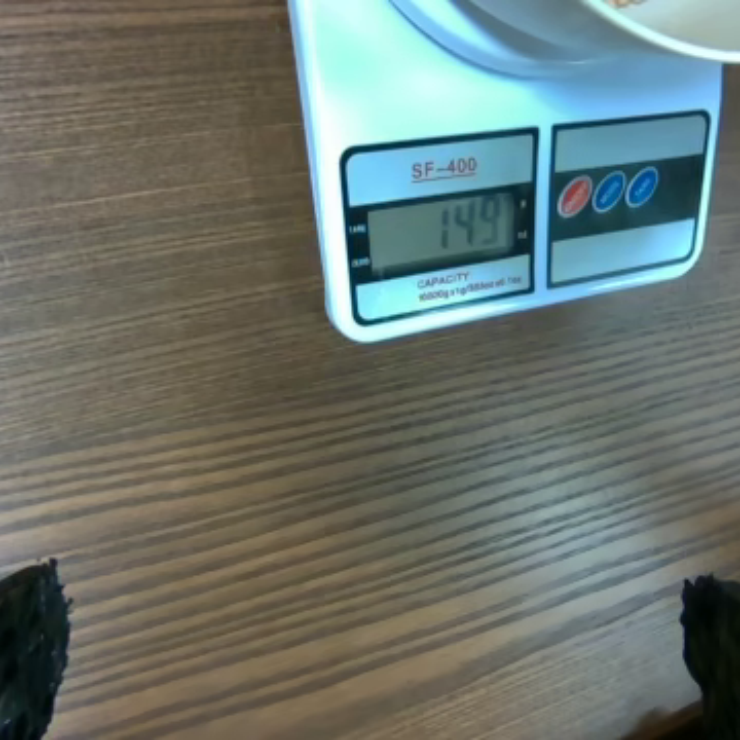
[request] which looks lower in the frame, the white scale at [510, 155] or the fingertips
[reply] The fingertips
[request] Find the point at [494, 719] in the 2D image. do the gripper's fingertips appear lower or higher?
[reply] Higher
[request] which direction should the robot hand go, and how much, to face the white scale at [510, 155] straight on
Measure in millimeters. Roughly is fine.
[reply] Right: 38 millimetres, then up: 40 millimetres
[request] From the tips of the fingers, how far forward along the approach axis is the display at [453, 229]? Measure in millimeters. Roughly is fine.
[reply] Roughly 143 millimetres
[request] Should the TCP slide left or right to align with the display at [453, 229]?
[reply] Right
